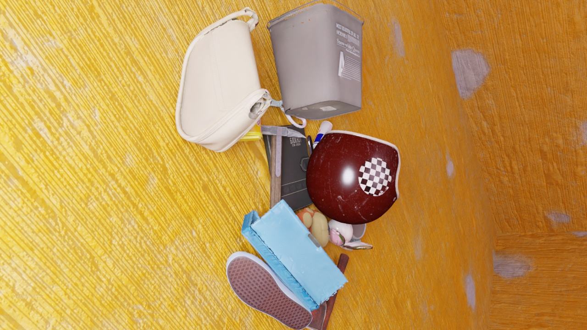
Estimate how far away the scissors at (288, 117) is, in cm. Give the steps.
Edge pixels: (271, 100), (305, 126)
Real size across the view ≈ 10.4 cm
Size in the image = √((305 - 271)² + (126 - 100)²) = 43 px
Focal length ≈ 420 px
Distance = focal length · real size / size in the image = 420 · 10.4 / 43 = 101.6 cm
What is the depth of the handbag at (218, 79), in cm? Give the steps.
Edge pixels: (223, 17), (223, 151)
Real size across the view ≈ 24.7 cm
Size in the image = 151 - 17 = 134 px
Distance = focal length · real size / size in the image = 420 · 24.7 / 134 = 77.4 cm
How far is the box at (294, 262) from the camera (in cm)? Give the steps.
Edge pixels: (252, 210), (327, 300)
Real size across the view ≈ 24.1 cm
Size in the image = √((327 - 252)² + (300 - 210)²) = 117 px
Distance = focal length · real size / size in the image = 420 · 24.1 / 117 = 86.5 cm
